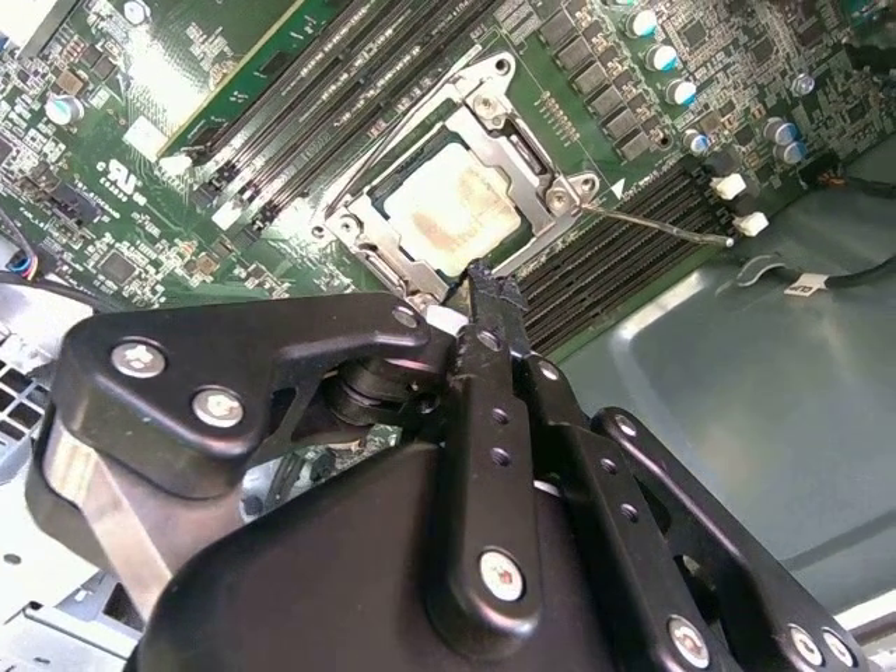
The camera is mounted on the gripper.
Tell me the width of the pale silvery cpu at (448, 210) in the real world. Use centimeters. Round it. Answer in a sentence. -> The real width of the pale silvery cpu at (448, 210) is roughly 5 cm.
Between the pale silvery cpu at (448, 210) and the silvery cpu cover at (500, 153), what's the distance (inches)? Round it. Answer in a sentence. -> The real-world distance between the pale silvery cpu at (448, 210) and the silvery cpu cover at (500, 153) is approximately 1 in.
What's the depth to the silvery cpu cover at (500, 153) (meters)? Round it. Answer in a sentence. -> The z-distance from the camera to the silvery cpu cover at (500, 153) is 0.20 m.
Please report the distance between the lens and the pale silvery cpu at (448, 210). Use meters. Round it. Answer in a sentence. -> The distance between the lens and the pale silvery cpu at (448, 210) is 0.21 m.
